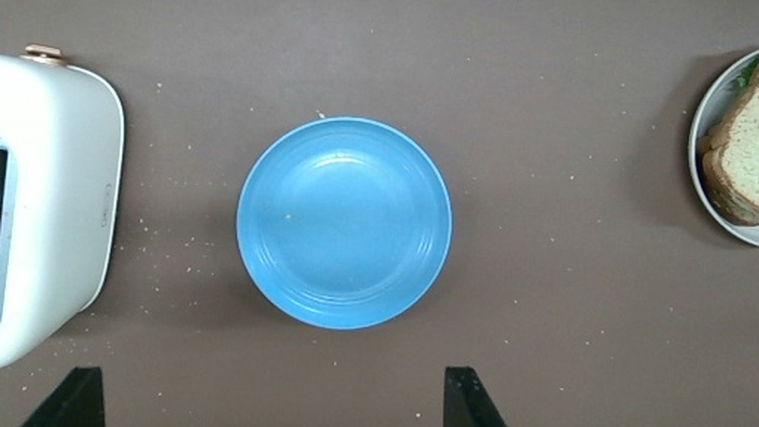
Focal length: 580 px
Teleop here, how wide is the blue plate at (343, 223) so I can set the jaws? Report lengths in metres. 0.20 metres
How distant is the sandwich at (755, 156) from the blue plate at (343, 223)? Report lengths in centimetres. 38 centimetres
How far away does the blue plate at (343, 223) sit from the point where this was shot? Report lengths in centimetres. 55 centimetres
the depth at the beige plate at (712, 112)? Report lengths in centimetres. 55 centimetres
